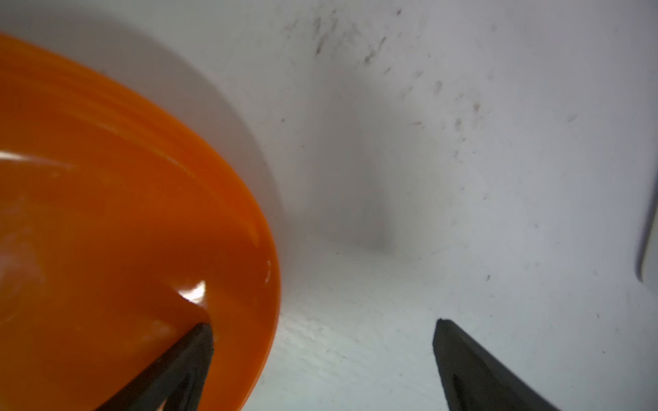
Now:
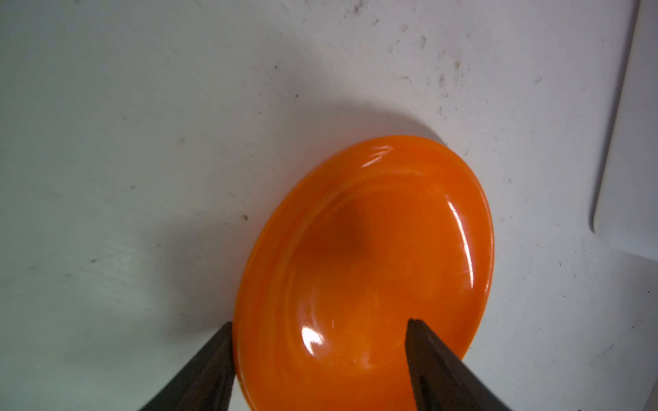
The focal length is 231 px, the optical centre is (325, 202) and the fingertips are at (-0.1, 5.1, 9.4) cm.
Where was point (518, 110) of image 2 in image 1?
[547, 151]
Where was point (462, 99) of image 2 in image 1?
[481, 141]
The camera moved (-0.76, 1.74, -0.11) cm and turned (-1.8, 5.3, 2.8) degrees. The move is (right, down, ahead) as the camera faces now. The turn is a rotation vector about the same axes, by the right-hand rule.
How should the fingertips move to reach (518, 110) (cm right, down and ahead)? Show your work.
In image 1: (547, 151)
Lens distortion: small, but non-square pixels can throw off triangulation
Depth ≈ 15.8 cm
Right of the camera ≈ 13.3 cm
Down from the camera ≈ -5.9 cm
From the fingertips = (right, down, depth) − fingertips = (13.3, -5.9, 15.8) − (-0.1, 5.1, 9.4) = (13.4, -11.0, 6.4) cm
Between the fingers? no
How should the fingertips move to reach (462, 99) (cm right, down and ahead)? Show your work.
In image 1: (481, 141)
Lens distortion: small, but non-square pixels can throw off triangulation
Depth ≈ 13.6 cm
Right of the camera ≈ 8.1 cm
Down from the camera ≈ -5.7 cm
From the fingertips = (right, down, depth) − fingertips = (8.1, -5.7, 13.6) − (-0.1, 5.1, 9.4) = (8.2, -10.8, 4.2) cm
Between the fingers? no
